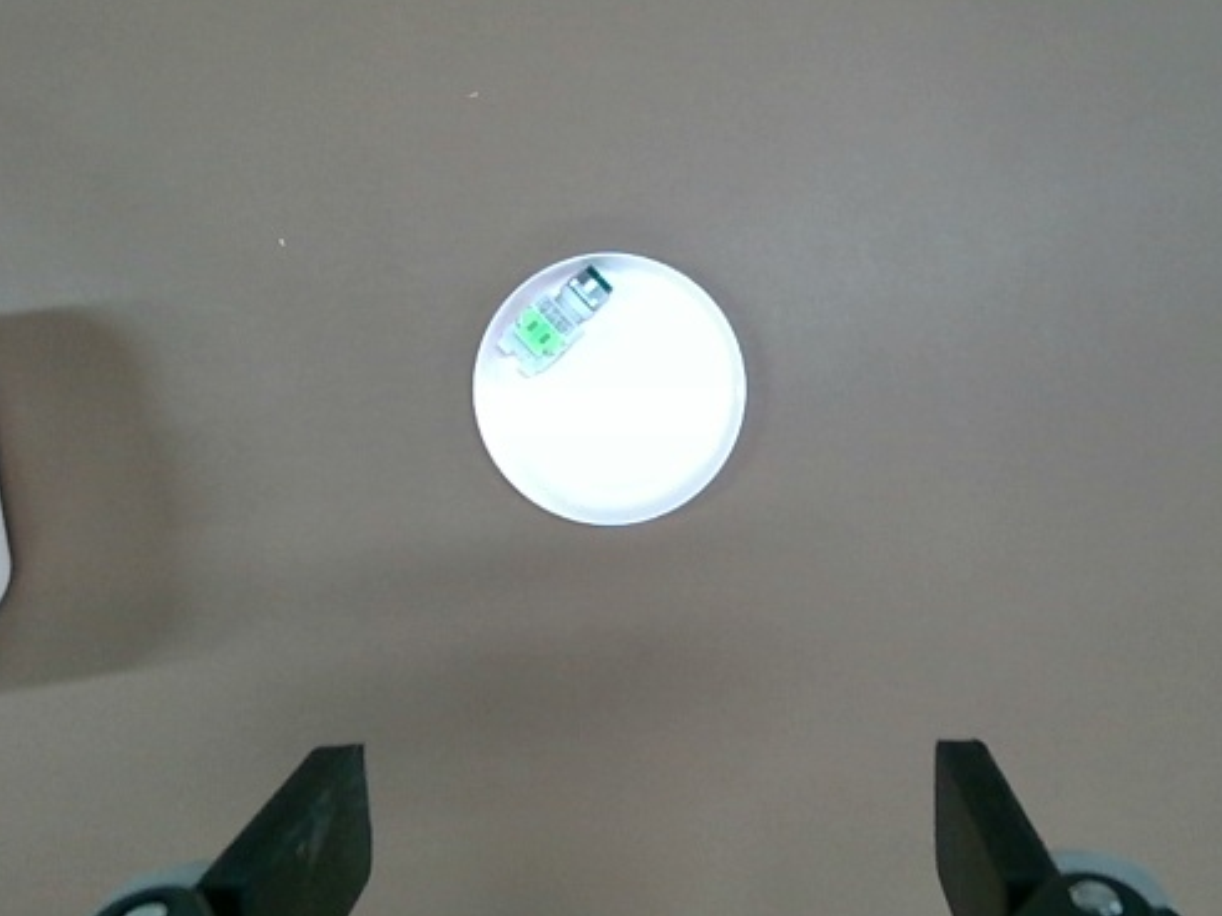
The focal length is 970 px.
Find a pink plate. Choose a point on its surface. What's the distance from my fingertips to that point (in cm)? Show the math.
Where the fingertips would meet: pixel (652, 757), depth ≈ 16.4 cm
Pink plate: pixel (650, 441), depth ≈ 66.8 cm
Forward = object depth - fingertip depth = 66.8 - 16.4 = 50.4 cm
Right of the fingertips ≈ -3.4 cm
Down from the fingertips ≈ -3.6 cm
Distance = √(forward² + right² + down²) = √(50.4² + (-3.4)² + (-3.6)²) = 50.6 cm
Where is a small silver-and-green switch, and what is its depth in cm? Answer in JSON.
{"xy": [556, 322], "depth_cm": 64.3}
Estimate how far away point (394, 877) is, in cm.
68.1
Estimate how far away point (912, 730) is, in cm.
68.4
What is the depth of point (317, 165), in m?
0.667
